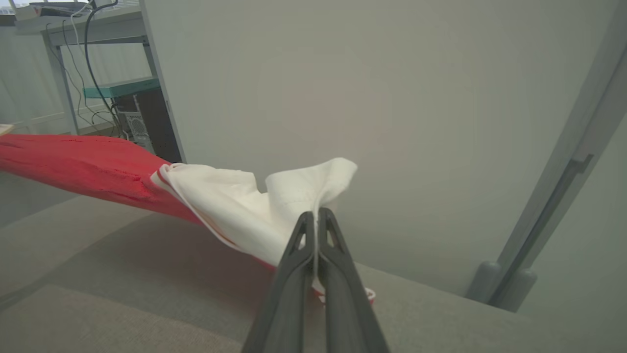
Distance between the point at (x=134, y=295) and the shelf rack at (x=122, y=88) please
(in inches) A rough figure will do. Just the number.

49

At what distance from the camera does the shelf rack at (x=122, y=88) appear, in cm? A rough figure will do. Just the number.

112

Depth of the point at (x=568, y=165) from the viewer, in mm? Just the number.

396

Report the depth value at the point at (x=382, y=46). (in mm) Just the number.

438

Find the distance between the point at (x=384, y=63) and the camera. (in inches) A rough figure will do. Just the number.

18

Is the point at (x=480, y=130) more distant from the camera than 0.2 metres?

Yes.

